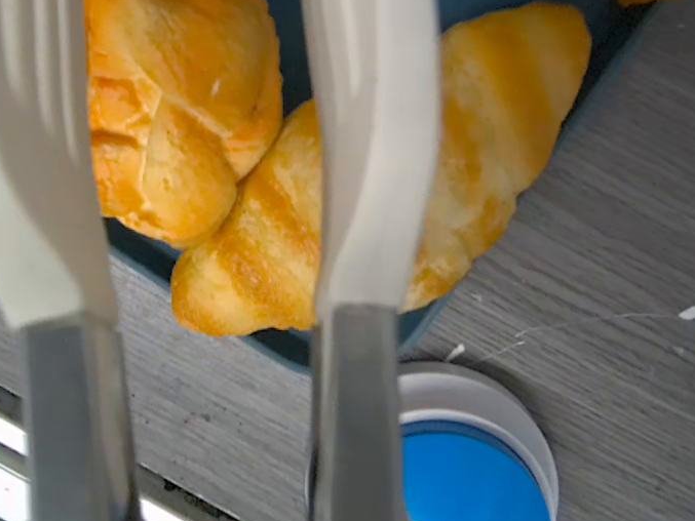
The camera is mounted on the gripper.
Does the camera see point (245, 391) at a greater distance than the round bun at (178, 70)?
Yes.
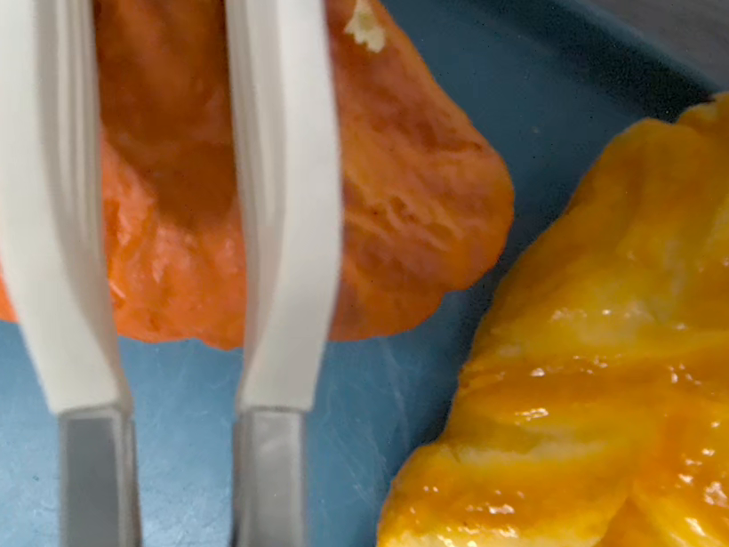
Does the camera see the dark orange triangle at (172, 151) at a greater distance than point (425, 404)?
No.
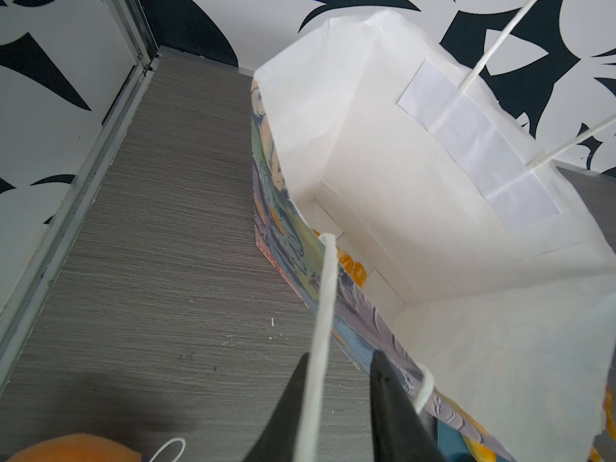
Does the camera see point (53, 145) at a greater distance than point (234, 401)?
Yes.
